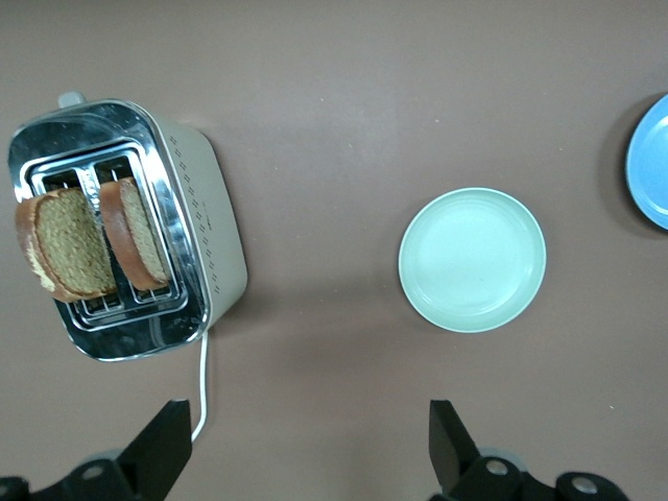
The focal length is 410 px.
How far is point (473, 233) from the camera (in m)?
0.558
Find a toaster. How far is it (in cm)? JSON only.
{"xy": [85, 145], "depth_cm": 37.2}
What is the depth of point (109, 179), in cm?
40.0
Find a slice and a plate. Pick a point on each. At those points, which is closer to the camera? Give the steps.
Slice: pixel (58, 234), depth ≈ 36.4 cm
Plate: pixel (472, 253), depth ≈ 56.3 cm
Compare the depths: 36.4 < 56.3
Closer to the camera: slice
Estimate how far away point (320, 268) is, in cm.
57.4
